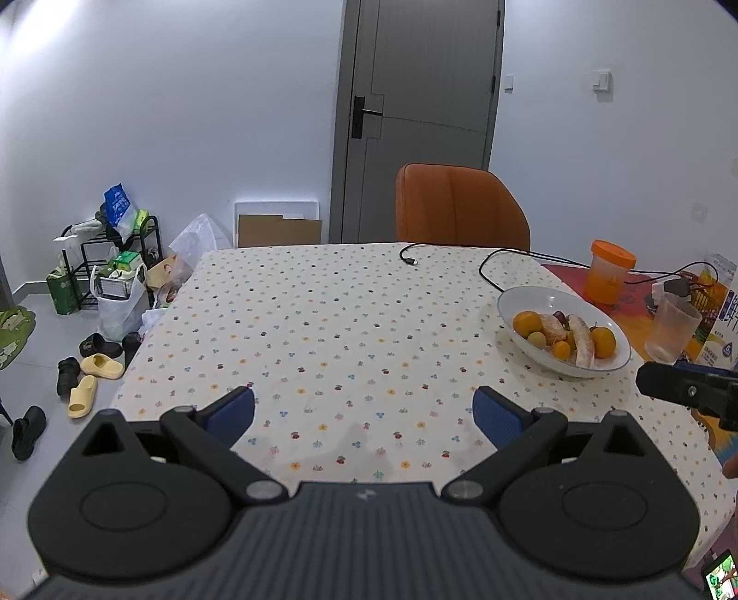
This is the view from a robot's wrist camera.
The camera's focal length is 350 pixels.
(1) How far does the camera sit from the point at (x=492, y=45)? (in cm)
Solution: 139.5 cm
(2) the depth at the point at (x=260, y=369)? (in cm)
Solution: 35.0 cm
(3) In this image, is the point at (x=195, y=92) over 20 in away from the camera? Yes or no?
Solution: yes
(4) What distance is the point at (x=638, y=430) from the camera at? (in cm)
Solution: 7.0 cm
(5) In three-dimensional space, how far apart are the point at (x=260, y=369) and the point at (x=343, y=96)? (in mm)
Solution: 1602 mm
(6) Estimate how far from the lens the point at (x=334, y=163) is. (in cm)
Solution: 166.2 cm
